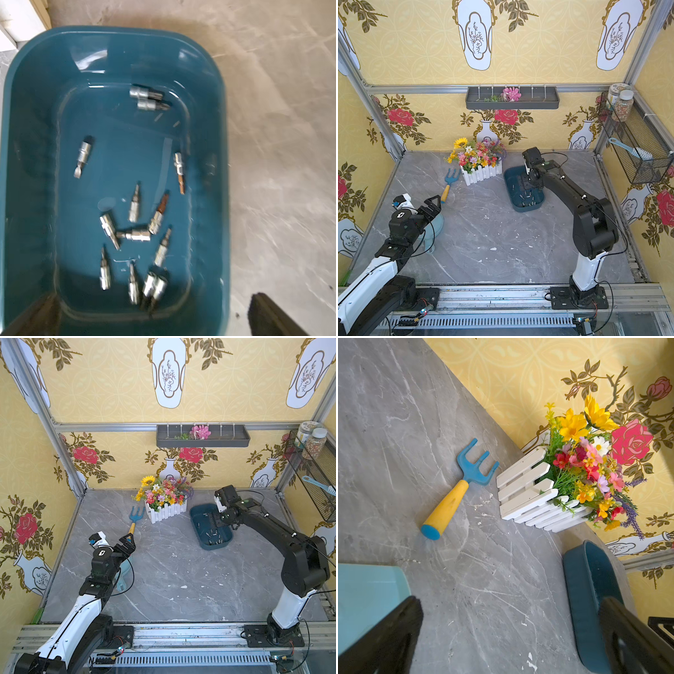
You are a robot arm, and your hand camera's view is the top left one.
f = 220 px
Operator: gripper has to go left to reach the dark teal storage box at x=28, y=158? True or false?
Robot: true
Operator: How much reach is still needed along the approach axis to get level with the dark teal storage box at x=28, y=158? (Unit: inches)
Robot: Along the tool axis, the dark teal storage box at x=28, y=158 sits beyond the tool tip by 4.4 inches.
